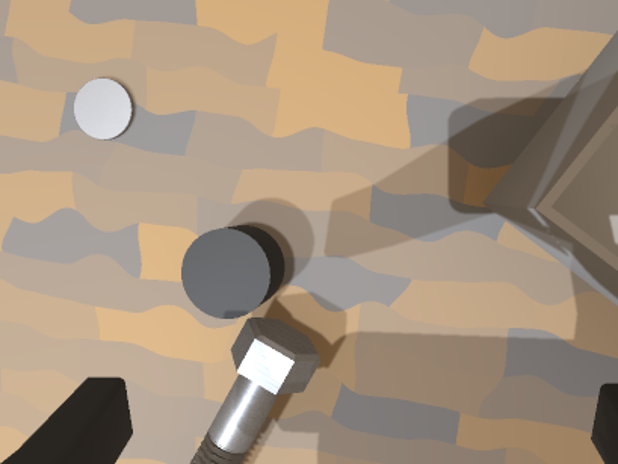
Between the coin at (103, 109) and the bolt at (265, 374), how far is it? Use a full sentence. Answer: The coin at (103, 109) lies at a distance from the bolt at (265, 374) of about 11.1 centimetres.
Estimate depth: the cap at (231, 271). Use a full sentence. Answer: From the viewpoint of this photo, the cap at (231, 271) is 17.9 centimetres away.
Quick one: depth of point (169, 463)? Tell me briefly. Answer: The camera sees point (169, 463) at a depth of 21.0 centimetres.
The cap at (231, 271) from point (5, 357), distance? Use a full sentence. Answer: Point (5, 357) lies at a distance from the cap at (231, 271) of about 10.5 centimetres.
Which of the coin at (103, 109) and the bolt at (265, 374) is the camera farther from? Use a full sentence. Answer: Comparing how far the coin at (103, 109) and the bolt at (265, 374) are from the camera, the farther is the coin.
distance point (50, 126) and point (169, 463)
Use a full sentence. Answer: Taking depth into account, point (50, 126) and point (169, 463) are 13.3 centimetres apart.
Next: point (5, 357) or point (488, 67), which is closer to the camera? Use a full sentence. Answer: From the camera's viewpoint, the closer of point (5, 357) and point (488, 67) is point (488, 67).
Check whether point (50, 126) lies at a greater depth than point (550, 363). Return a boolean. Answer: true
